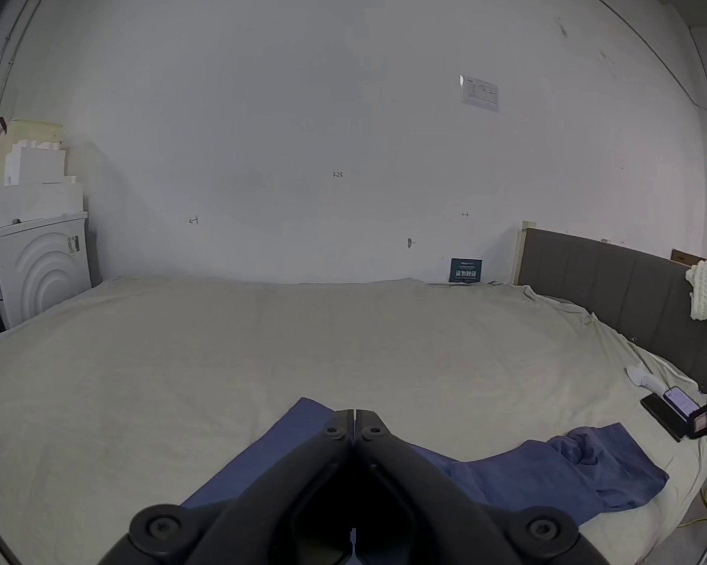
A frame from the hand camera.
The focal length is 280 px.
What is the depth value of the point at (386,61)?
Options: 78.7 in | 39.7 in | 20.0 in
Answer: 39.7 in
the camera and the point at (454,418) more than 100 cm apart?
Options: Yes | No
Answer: No
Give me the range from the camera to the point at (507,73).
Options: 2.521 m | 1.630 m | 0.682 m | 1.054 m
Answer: 1.054 m
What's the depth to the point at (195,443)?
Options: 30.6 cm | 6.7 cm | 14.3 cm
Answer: 30.6 cm
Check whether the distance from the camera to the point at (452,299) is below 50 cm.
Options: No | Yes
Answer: No
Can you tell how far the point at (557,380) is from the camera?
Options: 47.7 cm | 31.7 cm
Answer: 47.7 cm
